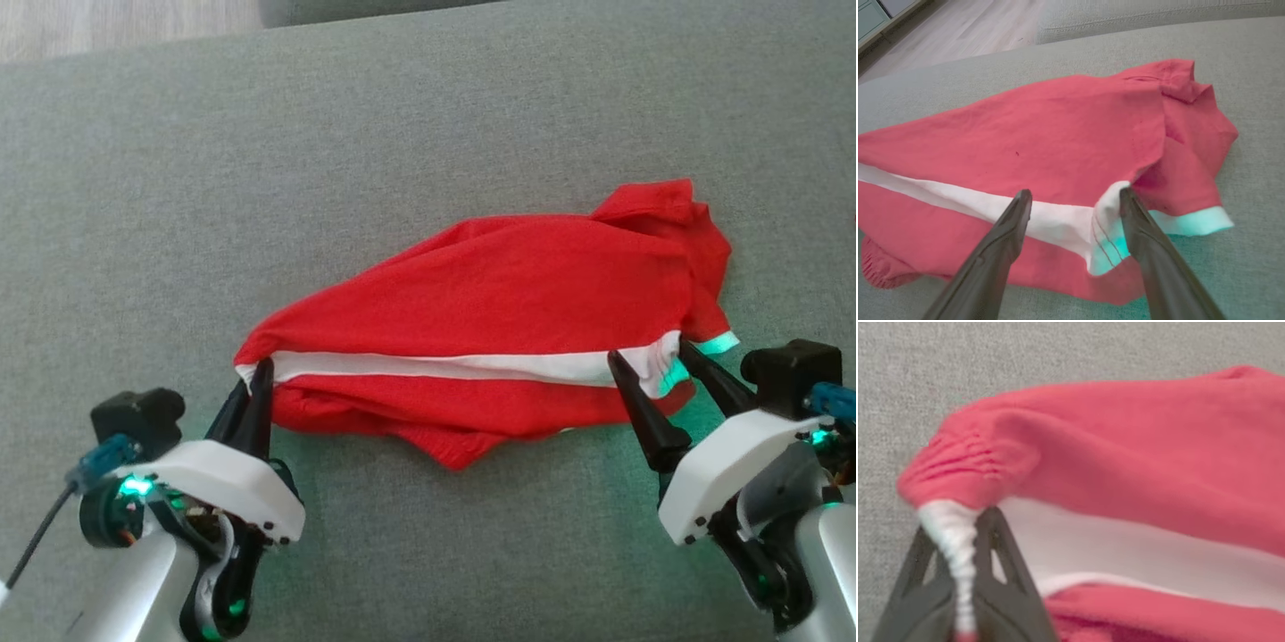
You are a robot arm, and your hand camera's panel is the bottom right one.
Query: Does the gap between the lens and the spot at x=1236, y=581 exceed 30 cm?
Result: no
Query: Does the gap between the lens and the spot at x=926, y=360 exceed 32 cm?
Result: no
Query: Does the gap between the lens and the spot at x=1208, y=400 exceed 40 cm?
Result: no
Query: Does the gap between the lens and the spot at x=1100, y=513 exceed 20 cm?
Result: no
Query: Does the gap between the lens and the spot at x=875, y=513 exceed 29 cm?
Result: no
